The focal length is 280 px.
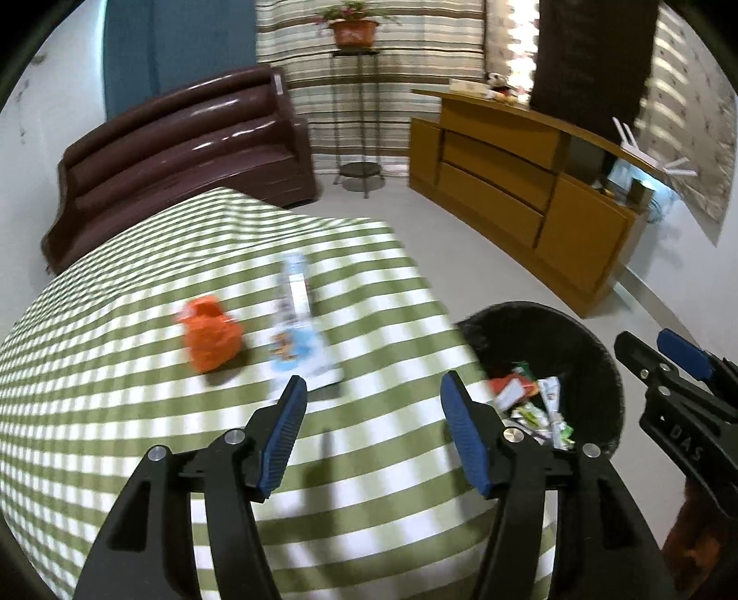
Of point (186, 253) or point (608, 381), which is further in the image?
point (186, 253)

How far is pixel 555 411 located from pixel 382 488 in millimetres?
276

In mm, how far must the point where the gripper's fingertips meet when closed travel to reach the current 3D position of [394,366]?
35

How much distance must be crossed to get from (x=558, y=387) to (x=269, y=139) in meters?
1.959

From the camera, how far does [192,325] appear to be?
150 mm

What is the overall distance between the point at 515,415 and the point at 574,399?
0.305 feet

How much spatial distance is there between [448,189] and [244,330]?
1.453m

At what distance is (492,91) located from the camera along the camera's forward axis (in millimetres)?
1017

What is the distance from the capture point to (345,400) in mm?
151

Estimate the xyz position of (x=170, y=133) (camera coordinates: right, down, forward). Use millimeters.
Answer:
(-1349, -1160, 1237)

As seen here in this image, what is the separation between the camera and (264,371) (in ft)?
0.559

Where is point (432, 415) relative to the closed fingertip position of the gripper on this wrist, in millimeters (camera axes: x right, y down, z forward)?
(31, 22, 9)

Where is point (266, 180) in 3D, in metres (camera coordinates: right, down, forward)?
(-0.597, -0.711, 1.382)

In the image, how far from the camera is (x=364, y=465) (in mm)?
125

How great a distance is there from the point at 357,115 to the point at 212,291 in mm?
1807

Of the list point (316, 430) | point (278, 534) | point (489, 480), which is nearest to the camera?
point (489, 480)

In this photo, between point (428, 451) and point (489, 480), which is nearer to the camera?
point (489, 480)

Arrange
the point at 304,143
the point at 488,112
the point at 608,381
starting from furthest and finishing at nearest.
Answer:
the point at 304,143, the point at 488,112, the point at 608,381

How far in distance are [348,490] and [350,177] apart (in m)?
1.865

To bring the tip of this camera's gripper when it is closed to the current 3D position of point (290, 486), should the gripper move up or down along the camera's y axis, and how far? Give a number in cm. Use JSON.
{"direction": "down", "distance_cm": 5.4}

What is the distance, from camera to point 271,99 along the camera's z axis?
4.751 ft

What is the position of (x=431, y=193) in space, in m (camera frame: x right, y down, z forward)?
(0.343, -0.677, 1.546)

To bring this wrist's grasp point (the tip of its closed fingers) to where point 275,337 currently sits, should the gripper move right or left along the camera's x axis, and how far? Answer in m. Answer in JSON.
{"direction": "left", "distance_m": 0.064}

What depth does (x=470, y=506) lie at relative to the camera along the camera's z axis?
0.340ft

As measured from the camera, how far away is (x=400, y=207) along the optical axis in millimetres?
1534

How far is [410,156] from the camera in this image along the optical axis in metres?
1.533

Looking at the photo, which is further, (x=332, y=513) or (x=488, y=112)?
(x=488, y=112)
